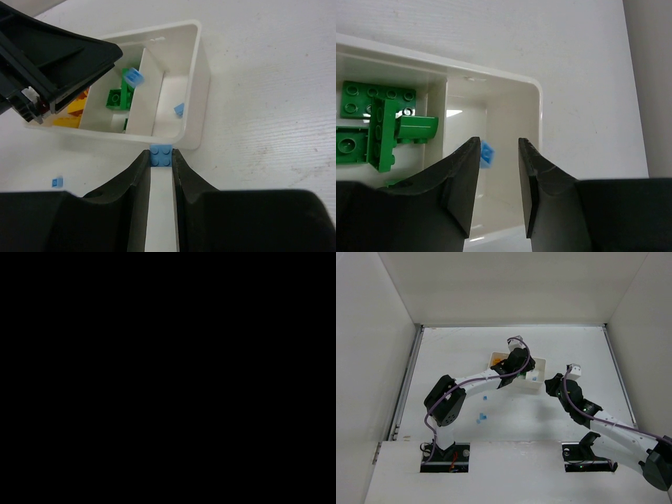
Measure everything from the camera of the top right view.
| fingertips to the white tray near (535, 100) (cm) | 9 |
